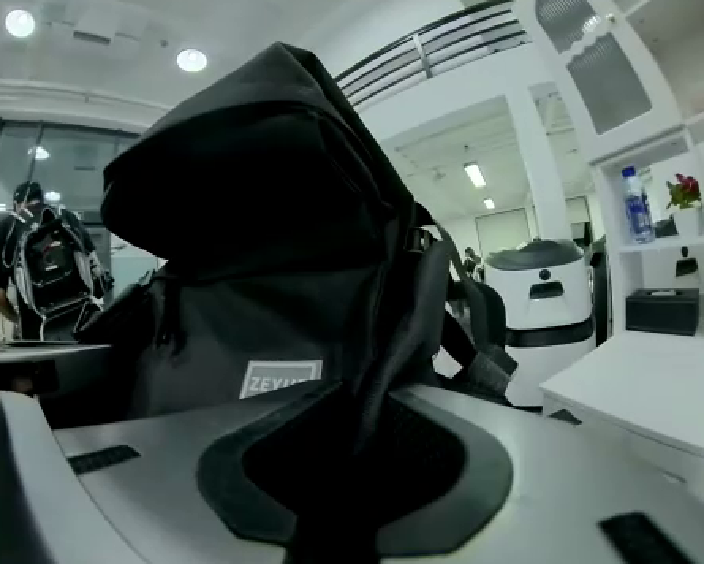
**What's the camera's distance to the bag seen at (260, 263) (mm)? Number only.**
159

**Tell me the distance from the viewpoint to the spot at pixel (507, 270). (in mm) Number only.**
1097

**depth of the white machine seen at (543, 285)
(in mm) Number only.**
984

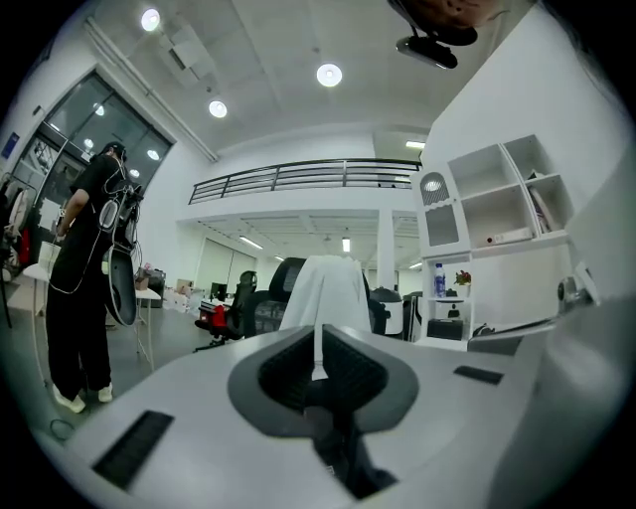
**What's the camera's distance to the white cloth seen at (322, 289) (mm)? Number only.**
475

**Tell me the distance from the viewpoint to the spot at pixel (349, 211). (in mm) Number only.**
2688

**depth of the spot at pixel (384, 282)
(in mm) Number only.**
2191

